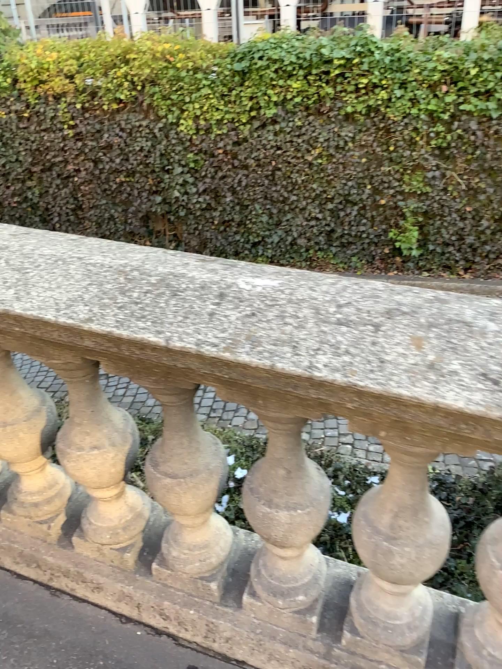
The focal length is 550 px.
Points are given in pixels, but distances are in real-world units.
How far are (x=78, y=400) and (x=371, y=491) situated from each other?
28.0 inches

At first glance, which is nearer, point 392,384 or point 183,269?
point 392,384

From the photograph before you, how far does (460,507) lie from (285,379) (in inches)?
93.8

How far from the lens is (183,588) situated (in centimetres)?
147

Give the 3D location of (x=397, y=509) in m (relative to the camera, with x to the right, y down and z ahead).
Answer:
(0.30, 0.37, 1.11)

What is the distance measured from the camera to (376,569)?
1151 millimetres

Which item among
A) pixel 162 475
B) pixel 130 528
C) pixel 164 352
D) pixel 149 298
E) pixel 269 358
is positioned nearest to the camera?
pixel 269 358

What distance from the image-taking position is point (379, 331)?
0.89 m

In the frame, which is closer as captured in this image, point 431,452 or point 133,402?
point 431,452

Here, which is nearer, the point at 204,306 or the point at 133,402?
the point at 204,306

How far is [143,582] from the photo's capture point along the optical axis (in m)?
1.51

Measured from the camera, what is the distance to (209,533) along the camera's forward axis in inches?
57.0

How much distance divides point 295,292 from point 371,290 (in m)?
0.14

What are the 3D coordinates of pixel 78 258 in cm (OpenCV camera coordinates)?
(-35, -14, 114)

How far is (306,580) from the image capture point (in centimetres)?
137

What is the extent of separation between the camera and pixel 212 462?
135 cm

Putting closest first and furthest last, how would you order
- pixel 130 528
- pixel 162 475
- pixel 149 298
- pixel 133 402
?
pixel 149 298
pixel 162 475
pixel 130 528
pixel 133 402

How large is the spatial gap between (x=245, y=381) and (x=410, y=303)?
32 centimetres

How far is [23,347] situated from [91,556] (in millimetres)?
696

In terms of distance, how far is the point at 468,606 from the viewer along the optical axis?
1256mm

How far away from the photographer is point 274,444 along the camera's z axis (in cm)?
116

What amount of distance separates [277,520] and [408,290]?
57 centimetres

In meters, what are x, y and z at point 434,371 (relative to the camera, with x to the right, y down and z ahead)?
(0.27, 0.06, 0.81)
